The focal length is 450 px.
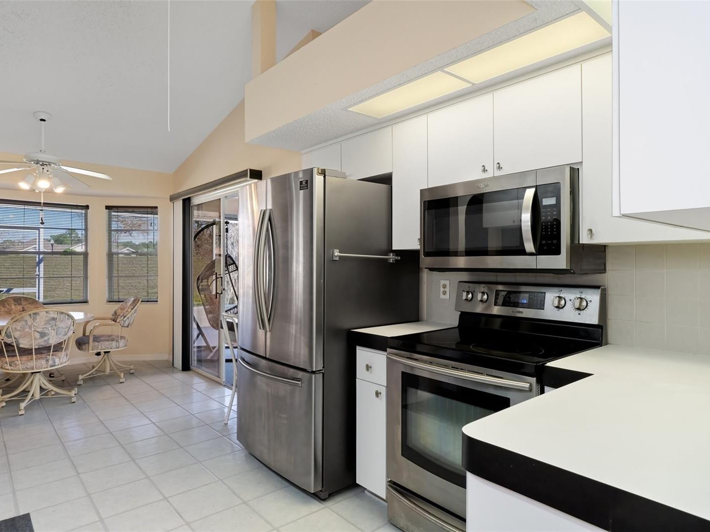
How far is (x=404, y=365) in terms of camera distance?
7.17ft

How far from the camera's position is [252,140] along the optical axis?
324cm

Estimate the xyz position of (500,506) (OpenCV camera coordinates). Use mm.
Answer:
(283, 468, 867)

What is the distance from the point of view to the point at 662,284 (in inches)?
75.3

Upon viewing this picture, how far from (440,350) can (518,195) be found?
0.79m

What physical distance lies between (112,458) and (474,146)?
306cm

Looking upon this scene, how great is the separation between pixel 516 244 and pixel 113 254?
5.59 meters

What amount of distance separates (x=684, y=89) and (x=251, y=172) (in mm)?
3953

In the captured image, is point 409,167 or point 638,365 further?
point 409,167

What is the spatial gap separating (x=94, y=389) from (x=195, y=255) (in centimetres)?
186

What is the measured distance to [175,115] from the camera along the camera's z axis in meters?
4.79

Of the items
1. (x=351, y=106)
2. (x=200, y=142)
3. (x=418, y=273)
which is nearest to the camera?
(x=351, y=106)

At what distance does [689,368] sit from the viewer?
5.25ft

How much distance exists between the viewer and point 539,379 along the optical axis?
166 centimetres

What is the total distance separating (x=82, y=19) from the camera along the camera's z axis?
3445 mm

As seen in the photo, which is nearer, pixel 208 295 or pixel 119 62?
pixel 119 62

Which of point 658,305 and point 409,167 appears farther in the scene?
point 409,167

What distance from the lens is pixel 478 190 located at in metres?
2.18

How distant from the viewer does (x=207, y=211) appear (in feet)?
17.7

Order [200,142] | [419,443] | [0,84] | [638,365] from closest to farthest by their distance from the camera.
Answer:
[638,365] < [419,443] < [0,84] < [200,142]

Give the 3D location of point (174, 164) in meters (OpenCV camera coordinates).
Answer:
(-2.37, -1.33, 5.82)

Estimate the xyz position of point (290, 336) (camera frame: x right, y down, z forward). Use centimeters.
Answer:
(-38, 41, 263)

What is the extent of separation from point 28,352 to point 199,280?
1.85m
